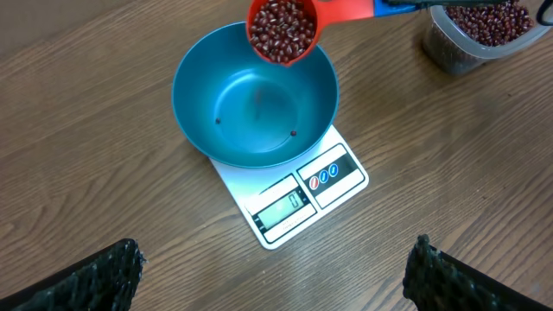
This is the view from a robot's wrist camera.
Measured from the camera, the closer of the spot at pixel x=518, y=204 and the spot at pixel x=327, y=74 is the spot at pixel x=327, y=74.
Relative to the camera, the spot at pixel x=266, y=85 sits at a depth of 35.3 centimetres.
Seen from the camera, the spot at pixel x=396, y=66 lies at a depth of 41.2 centimetres.
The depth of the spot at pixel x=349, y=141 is 37.3 centimetres.
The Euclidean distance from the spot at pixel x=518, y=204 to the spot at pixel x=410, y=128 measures 15.9 centimetres.
